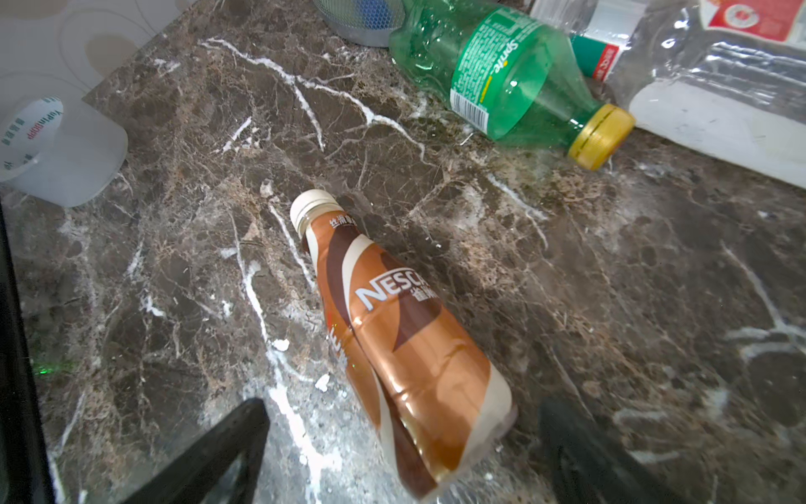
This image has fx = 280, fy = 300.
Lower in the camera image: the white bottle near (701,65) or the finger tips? the finger tips
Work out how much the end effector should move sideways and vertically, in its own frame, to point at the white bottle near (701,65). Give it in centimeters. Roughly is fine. right by 14cm, then up by 10cm
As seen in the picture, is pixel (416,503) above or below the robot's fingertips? below
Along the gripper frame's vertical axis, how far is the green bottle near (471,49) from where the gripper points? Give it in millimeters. up by 111mm
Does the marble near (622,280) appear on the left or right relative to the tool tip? right
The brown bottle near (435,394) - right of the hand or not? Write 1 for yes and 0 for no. 1
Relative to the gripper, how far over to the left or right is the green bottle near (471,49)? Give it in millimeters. right by 38mm
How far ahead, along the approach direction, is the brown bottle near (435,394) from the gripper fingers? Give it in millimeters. approx. 9mm
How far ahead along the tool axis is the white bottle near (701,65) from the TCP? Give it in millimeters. approx. 97mm
